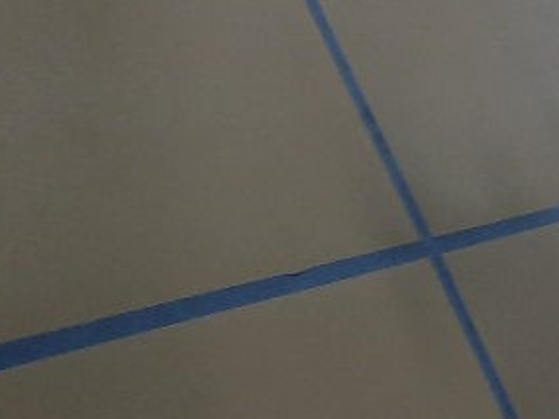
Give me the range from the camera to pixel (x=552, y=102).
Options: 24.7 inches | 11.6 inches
24.7 inches

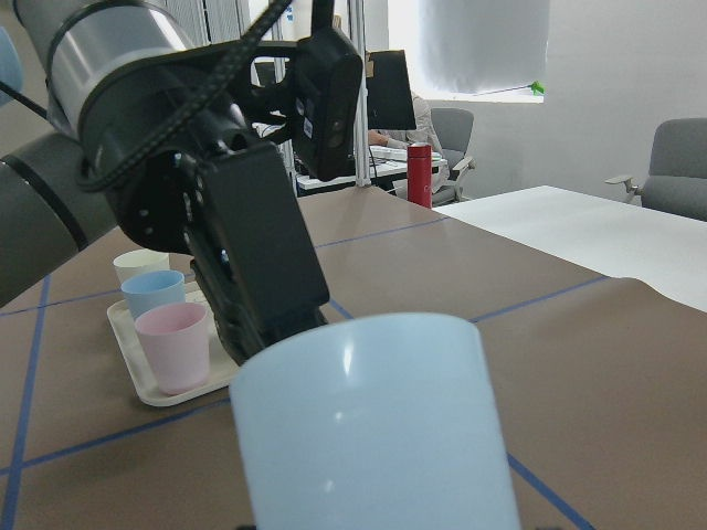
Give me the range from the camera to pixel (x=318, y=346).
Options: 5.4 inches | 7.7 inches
5.4 inches

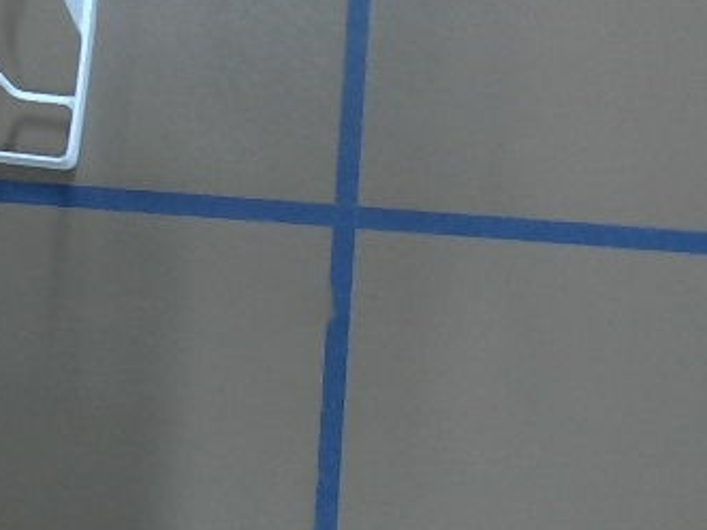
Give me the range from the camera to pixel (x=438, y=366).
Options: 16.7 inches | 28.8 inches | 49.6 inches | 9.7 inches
16.7 inches

